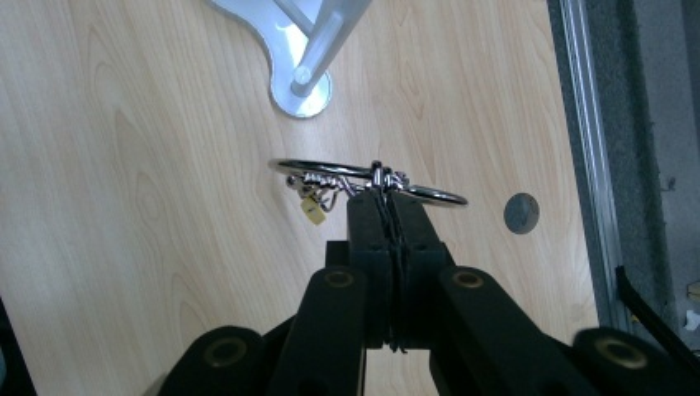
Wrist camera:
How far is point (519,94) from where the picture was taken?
It's about 41.2cm away.

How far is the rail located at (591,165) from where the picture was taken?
It's about 115.1cm away.

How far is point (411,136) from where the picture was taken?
It's about 38.2cm away.

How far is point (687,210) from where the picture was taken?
It's about 127.3cm away.

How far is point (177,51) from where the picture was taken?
It's about 32.2cm away.

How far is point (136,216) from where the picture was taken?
It's about 32.1cm away.

